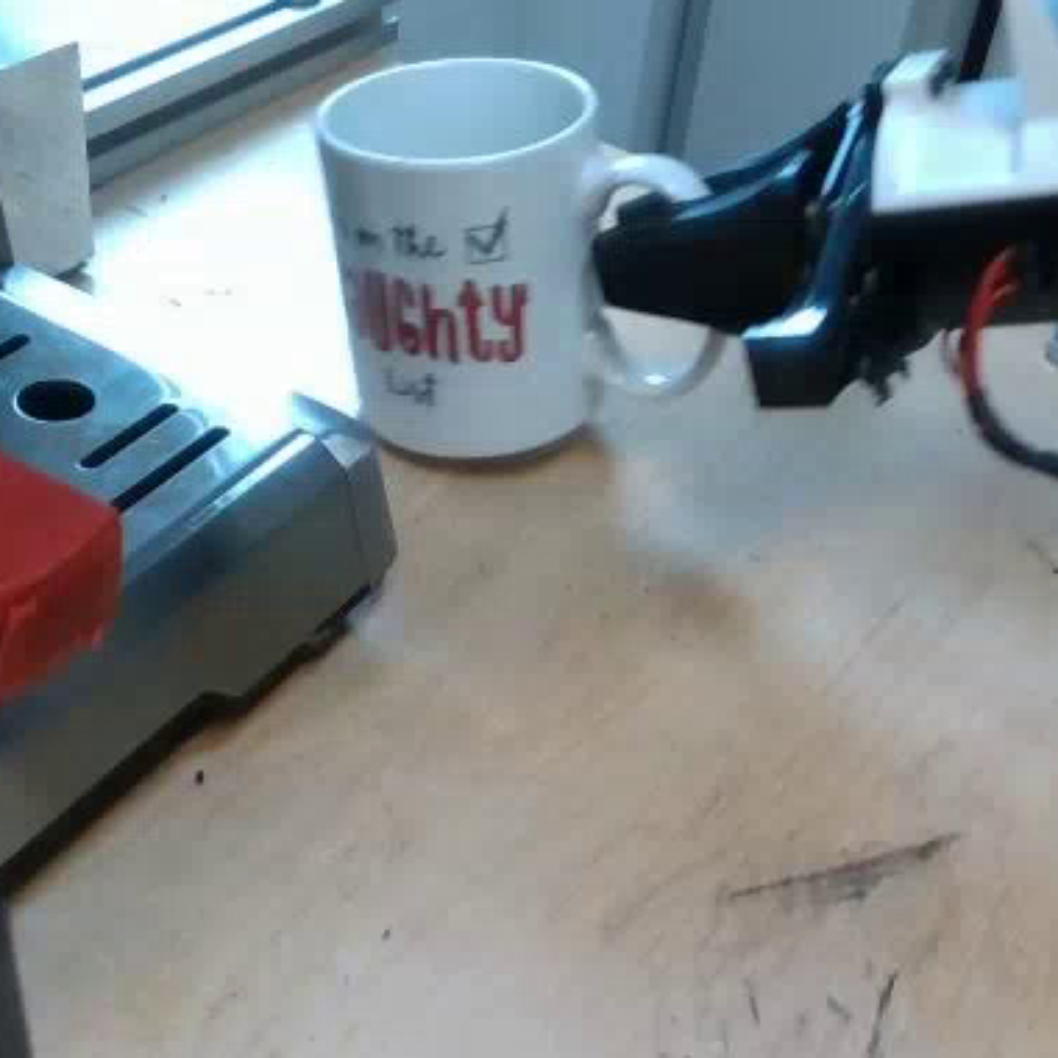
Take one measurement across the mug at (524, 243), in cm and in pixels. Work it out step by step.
True size ≈ 11.5 cm
Edge pixels: (494, 59), (556, 438)
Size in pixels = sqrt((556 - 494)^2 + (438 - 59)^2) = 384 px
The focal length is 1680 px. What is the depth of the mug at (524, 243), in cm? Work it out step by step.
Distance = focal length * true size / size in pixels = 1680 * 11.5 / 384 = 50.3 cm
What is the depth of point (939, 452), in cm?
56.5
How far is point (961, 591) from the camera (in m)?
0.509
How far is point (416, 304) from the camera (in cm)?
47.6
